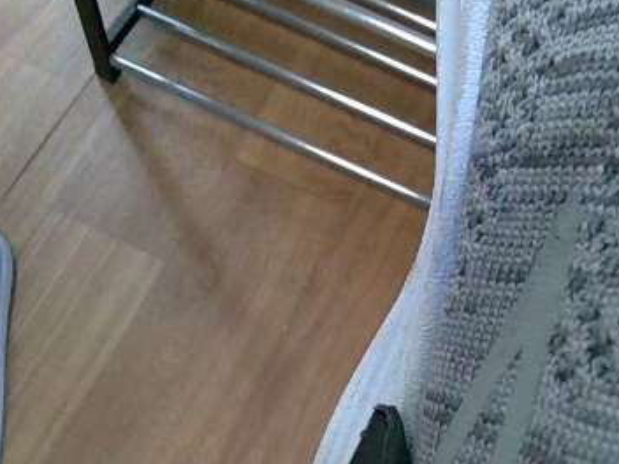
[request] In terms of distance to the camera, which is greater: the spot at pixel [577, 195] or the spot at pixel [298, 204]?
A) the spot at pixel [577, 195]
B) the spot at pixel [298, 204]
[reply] B)
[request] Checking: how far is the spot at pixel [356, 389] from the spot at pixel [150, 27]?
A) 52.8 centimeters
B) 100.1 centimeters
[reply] A)
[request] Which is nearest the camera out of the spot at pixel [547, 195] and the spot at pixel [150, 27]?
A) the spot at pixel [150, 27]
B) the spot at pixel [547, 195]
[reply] B)
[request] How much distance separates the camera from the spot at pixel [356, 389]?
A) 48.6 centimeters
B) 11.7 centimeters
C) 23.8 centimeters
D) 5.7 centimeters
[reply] B)
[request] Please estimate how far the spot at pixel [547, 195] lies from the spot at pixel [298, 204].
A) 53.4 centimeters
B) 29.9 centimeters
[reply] A)
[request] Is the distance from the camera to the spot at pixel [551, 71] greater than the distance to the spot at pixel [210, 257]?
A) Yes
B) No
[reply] B)
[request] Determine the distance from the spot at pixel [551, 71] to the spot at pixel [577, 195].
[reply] 1.8 centimeters
